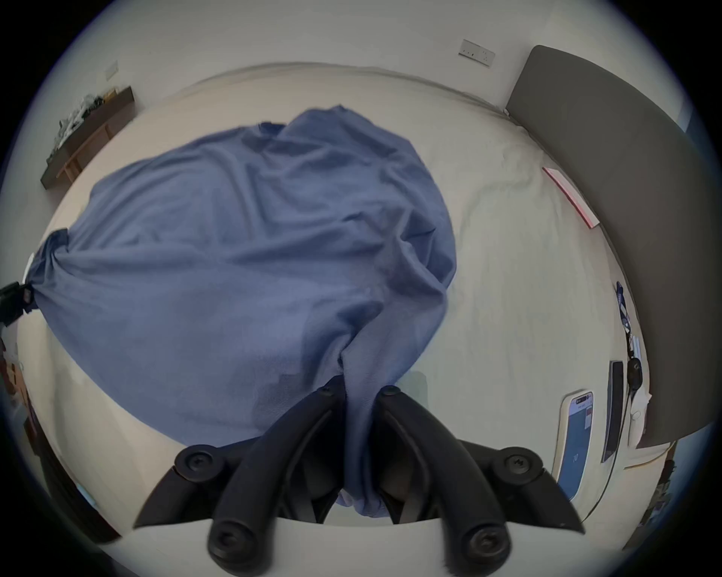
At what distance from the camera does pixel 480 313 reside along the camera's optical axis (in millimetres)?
165

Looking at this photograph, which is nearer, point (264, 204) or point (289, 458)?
point (289, 458)

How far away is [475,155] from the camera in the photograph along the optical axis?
0.30 meters

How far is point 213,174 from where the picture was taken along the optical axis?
187 mm

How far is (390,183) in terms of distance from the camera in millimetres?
197

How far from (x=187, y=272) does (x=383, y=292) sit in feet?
0.54

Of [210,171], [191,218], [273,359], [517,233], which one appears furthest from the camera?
[517,233]

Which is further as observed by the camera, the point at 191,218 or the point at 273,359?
the point at 191,218

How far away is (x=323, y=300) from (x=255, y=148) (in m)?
0.22

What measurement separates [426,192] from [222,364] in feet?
0.77

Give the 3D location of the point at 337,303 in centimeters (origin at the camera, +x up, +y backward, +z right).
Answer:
(-1.0, -14.1, -1.6)

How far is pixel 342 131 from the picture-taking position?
21.6 centimetres

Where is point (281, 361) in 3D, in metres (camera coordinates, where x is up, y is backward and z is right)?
(-0.046, -0.123, -0.050)

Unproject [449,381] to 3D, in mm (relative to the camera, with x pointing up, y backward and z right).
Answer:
(-68, -139, 65)

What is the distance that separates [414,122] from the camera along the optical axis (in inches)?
12.57

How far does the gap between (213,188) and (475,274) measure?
11.15 inches

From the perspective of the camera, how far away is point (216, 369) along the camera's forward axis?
0.12 meters

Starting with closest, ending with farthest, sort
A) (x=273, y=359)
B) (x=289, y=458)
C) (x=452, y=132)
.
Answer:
(x=289, y=458)
(x=273, y=359)
(x=452, y=132)

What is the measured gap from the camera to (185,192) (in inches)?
6.86

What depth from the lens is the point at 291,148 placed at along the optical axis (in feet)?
0.66

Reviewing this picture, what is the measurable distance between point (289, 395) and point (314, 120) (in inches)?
11.26

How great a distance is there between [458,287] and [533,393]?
12.7 centimetres
